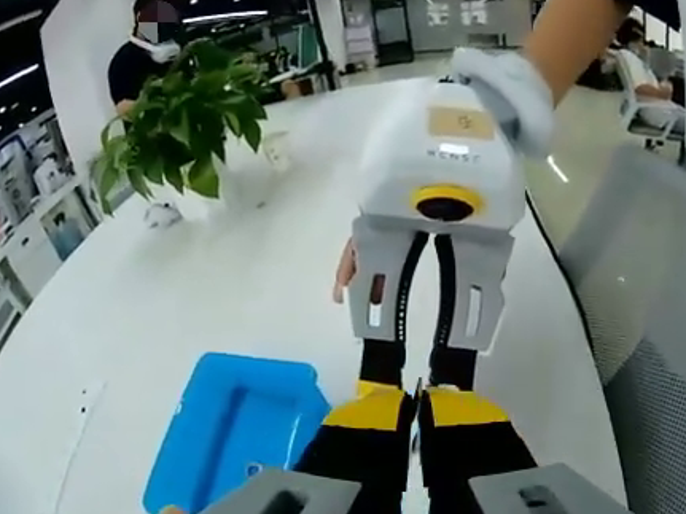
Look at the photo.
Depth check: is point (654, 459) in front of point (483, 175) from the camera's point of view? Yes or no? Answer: no
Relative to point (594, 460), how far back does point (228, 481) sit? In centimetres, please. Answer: about 7.2 cm
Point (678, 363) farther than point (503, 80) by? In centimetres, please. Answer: about 5.4 cm
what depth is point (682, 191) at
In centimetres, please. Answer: about 17.1 cm
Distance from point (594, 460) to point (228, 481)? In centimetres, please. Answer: about 29.8 cm
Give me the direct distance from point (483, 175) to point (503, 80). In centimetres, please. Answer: about 4.7 cm
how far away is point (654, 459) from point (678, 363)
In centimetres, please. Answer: about 8.9 cm
